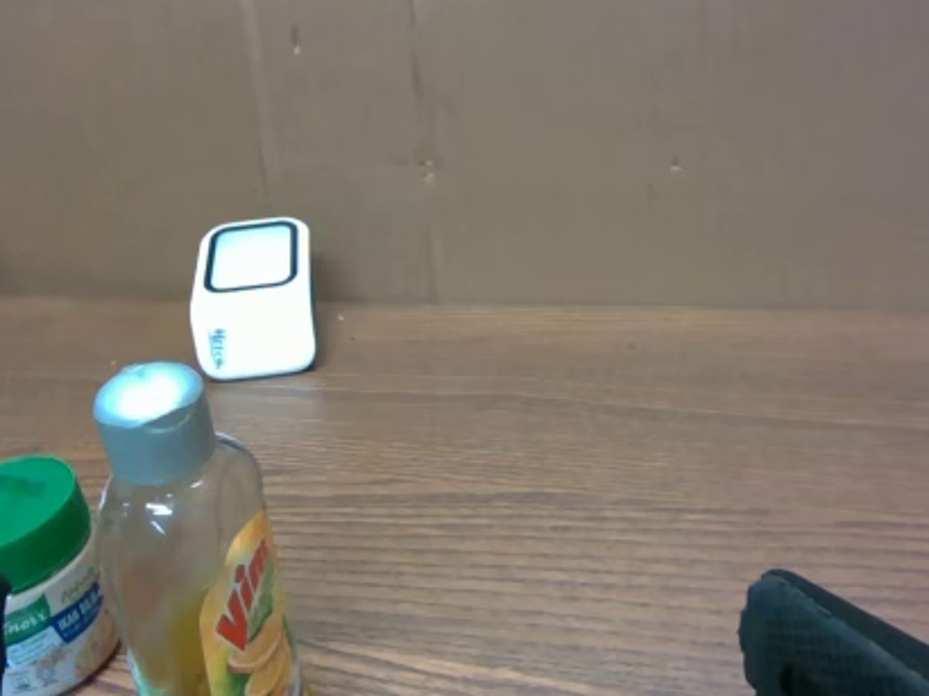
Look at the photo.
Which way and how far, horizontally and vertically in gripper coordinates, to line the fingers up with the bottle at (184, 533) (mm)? You'd move 60 mm left and 69 mm down.
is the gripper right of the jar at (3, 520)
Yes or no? Yes.
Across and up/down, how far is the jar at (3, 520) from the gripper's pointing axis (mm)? The gripper should go 156 mm left and 116 mm down.
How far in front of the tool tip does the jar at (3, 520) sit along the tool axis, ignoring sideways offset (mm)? Something like 160 mm.
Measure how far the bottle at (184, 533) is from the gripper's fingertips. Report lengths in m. approx 0.133 m
